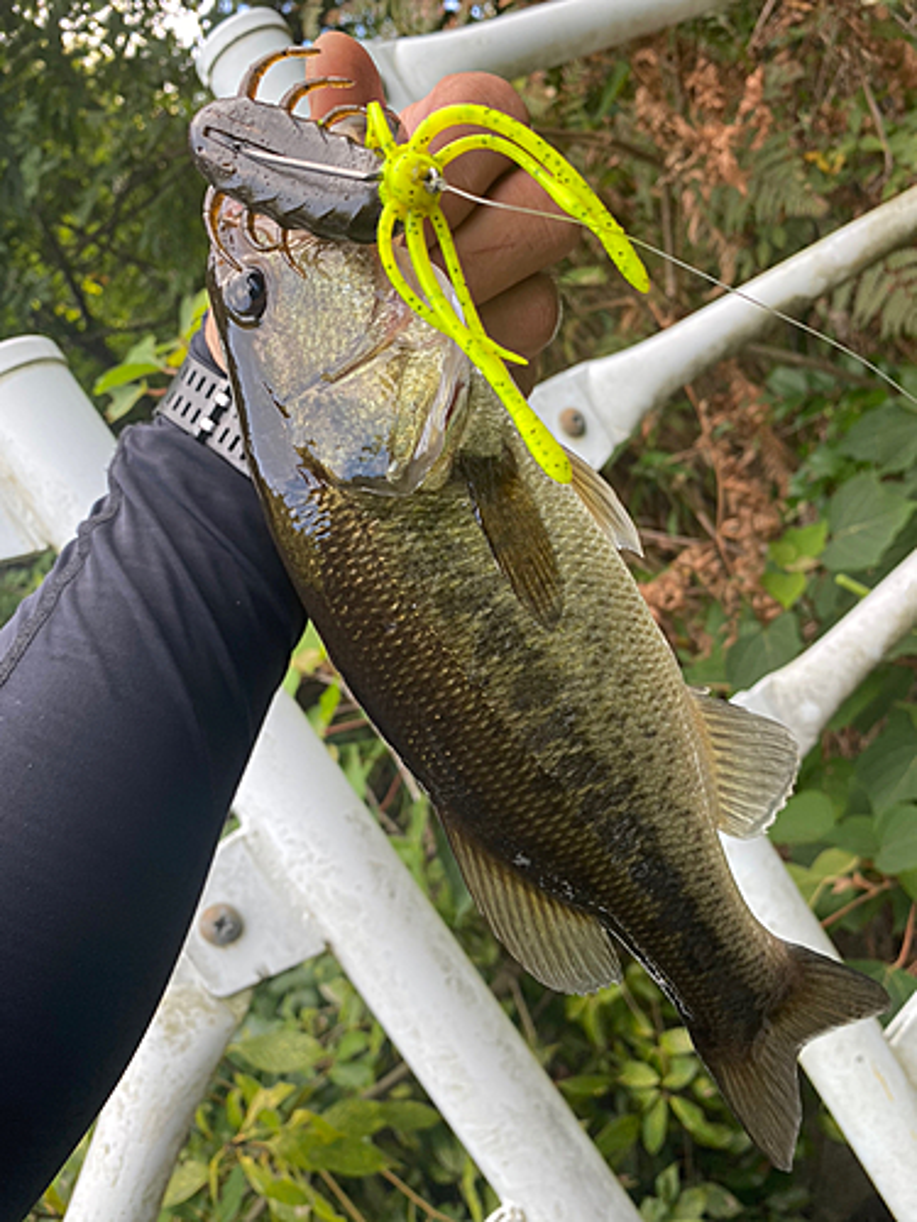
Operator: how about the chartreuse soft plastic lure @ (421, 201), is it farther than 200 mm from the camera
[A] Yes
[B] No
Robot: [A]
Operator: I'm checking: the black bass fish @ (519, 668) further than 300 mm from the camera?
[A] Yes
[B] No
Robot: [A]
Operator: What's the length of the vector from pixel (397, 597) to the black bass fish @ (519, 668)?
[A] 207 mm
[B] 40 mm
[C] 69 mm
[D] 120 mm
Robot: [B]
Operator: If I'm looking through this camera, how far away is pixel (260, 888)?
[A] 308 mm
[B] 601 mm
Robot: [B]
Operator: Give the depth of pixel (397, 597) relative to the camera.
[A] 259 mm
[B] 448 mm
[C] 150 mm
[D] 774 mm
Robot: [B]
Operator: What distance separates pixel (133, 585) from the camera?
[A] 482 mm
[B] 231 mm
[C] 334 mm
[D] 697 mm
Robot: [A]
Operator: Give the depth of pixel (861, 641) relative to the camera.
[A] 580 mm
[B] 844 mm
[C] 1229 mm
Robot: [A]
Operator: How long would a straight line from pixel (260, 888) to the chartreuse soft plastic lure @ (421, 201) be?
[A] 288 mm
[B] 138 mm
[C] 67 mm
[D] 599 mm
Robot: [A]
